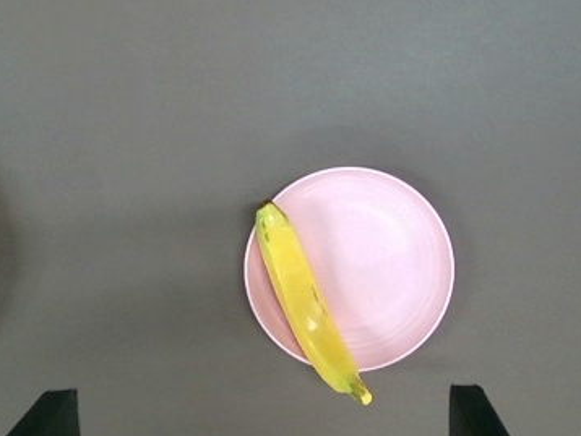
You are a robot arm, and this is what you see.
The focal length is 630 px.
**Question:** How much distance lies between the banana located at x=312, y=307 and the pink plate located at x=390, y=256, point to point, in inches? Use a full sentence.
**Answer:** The distance from the banana located at x=312, y=307 to the pink plate located at x=390, y=256 is 3.6 in.

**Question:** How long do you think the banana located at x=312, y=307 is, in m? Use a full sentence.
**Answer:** Measured end to end, the banana located at x=312, y=307 is approximately 0.183 m.

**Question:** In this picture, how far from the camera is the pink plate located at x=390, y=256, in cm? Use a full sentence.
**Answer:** In camera coordinates, the pink plate located at x=390, y=256 has a depth of 60.4 cm.

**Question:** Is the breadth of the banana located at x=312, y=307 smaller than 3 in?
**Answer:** yes

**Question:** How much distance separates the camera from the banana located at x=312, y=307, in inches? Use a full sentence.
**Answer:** Relative to the camera, the banana located at x=312, y=307 sits at a depth of 22.5 in.

